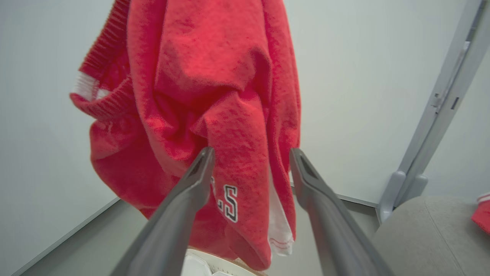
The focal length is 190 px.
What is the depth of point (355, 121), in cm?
61.8
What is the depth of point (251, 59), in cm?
10.7
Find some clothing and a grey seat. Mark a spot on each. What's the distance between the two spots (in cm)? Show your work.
Clothing: pixel (188, 86), depth ≈ 10.9 cm
Grey seat: pixel (429, 240), depth ≈ 31.3 cm
Offset across the image ≈ 41.5 cm
Depth offset = 31.3 - 10.9 = 20.4 cm
Distance = √(offset across the image² + depth offset²) = √(41.5² + 20.4²) = 46.2 cm
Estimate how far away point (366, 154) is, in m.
0.646
